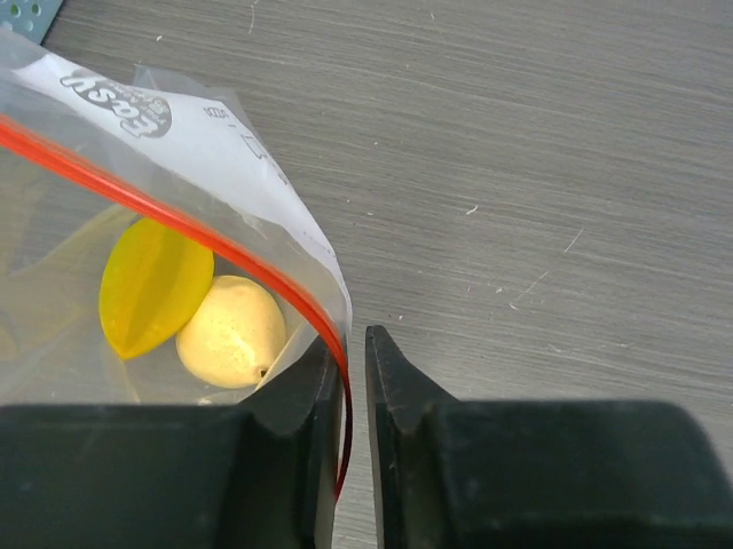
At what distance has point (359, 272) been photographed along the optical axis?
1.229ft

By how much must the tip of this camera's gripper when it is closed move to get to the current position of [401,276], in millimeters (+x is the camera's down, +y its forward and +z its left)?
(-21, 227, -36)

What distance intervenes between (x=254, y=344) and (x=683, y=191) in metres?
0.395

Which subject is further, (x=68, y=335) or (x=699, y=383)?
(x=699, y=383)

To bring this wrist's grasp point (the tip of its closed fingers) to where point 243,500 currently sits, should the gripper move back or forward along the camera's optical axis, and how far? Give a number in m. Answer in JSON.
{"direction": "back", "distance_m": 0.108}

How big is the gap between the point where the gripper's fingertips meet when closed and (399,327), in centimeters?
22.4

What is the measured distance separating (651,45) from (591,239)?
0.205m

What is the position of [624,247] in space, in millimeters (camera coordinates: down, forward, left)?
(-28, 391, -231)

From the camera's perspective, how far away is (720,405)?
1.228ft

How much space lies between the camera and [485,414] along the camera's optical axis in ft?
0.112

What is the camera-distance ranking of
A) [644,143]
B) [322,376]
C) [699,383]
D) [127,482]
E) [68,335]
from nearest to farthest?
[127,482], [322,376], [68,335], [699,383], [644,143]

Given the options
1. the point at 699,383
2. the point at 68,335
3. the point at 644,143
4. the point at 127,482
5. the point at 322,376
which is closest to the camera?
the point at 127,482

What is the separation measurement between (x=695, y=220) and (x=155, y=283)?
0.446 metres

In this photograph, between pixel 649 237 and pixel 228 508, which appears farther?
pixel 649 237

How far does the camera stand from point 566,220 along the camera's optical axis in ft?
1.284

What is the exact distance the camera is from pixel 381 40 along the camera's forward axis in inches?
16.07

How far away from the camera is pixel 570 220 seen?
15.41 inches

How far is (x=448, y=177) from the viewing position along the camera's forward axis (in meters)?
0.391

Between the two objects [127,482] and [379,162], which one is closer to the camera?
[127,482]

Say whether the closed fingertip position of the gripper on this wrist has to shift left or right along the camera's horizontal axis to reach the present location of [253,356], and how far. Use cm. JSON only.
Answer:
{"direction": "left", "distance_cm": 6.6}

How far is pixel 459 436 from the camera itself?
0.108 feet

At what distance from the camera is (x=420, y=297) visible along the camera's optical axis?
374 millimetres

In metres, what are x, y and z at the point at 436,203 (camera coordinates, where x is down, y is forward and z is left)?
(-0.066, 0.387, -0.066)

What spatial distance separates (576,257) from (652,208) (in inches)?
3.41

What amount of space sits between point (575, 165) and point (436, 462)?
1.395 feet

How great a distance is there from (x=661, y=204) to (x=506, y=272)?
15.9 centimetres

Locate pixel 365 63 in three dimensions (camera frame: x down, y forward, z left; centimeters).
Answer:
(-19.5, 40.4, -0.5)
